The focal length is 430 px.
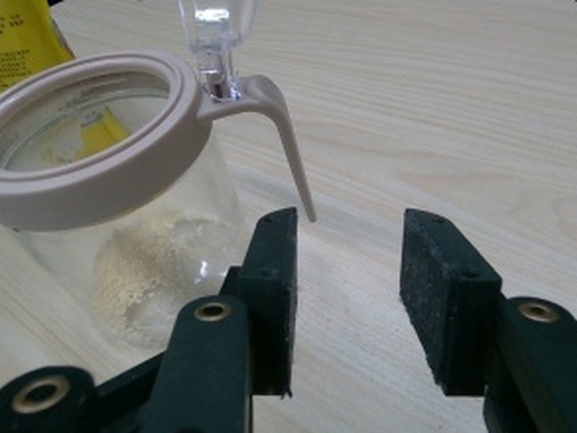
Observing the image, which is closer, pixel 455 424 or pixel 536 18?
pixel 455 424

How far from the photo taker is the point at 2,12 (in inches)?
8.30

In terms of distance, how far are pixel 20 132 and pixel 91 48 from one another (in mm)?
301

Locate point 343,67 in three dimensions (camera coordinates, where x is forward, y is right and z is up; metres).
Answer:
(0.321, 0.042, 0.112)

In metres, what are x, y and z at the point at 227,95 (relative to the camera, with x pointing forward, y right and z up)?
(0.138, -0.019, 0.039)

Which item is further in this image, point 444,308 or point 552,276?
point 552,276

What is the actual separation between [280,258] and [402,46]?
30.1cm

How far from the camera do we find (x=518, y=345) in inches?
2.39

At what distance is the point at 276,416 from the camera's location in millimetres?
157

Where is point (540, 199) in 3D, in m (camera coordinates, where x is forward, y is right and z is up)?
(0.204, 0.125, 0.008)

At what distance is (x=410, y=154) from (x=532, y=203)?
0.070m

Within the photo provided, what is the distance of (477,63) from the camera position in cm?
29.7

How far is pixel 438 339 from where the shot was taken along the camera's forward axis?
78mm

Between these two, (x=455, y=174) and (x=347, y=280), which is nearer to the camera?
(x=347, y=280)

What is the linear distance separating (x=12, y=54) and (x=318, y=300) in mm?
197

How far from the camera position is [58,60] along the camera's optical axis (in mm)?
232

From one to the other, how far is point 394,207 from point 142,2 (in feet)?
1.368

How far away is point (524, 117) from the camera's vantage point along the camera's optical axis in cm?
24.9

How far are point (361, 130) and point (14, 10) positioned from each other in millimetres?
189

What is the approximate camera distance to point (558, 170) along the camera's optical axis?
215mm

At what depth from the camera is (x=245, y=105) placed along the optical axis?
140mm

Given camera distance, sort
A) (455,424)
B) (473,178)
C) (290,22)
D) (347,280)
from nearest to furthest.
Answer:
(455,424)
(347,280)
(473,178)
(290,22)

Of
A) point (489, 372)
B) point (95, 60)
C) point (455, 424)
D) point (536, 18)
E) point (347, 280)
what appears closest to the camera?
point (489, 372)
